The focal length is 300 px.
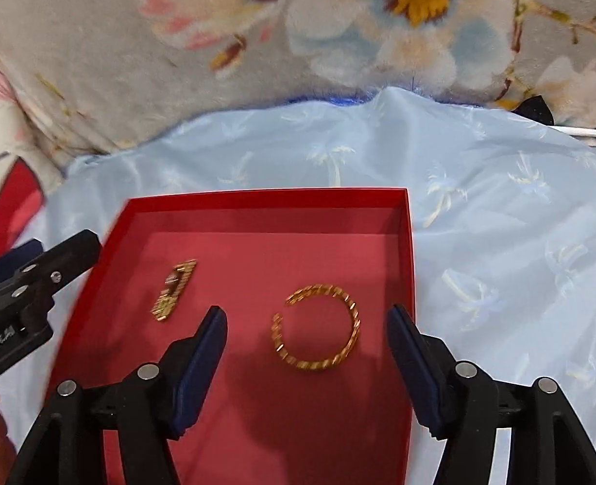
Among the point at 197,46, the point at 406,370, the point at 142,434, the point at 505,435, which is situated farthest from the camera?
the point at 197,46

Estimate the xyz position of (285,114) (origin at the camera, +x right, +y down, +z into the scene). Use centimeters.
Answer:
(-1.4, -14.0, 30.9)

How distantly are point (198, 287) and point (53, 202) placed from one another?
0.333 m

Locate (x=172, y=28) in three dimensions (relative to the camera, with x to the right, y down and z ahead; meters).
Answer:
(-0.132, -0.218, 0.233)

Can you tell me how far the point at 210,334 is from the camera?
97mm

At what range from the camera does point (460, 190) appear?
0.208 metres

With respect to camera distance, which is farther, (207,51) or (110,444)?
(207,51)

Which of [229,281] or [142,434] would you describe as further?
[229,281]

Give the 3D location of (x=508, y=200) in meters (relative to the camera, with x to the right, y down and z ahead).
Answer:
(0.165, -0.032, 0.193)

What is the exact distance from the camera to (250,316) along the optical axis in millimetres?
209

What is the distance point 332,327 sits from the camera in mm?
192

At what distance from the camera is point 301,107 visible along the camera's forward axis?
0.997ft

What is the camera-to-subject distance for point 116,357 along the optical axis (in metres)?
0.207

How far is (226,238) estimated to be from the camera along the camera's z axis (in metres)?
0.254

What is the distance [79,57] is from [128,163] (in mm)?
169

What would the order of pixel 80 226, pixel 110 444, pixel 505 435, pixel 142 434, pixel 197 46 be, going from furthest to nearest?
pixel 80 226, pixel 197 46, pixel 110 444, pixel 505 435, pixel 142 434

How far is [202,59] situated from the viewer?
27.2 cm

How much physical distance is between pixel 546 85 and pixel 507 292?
24.5cm

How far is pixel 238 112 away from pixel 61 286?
0.290 m

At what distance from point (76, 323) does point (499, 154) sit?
0.380 m

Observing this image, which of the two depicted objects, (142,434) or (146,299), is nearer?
(142,434)

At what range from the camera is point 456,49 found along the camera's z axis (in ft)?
0.711

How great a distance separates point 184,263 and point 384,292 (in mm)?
161
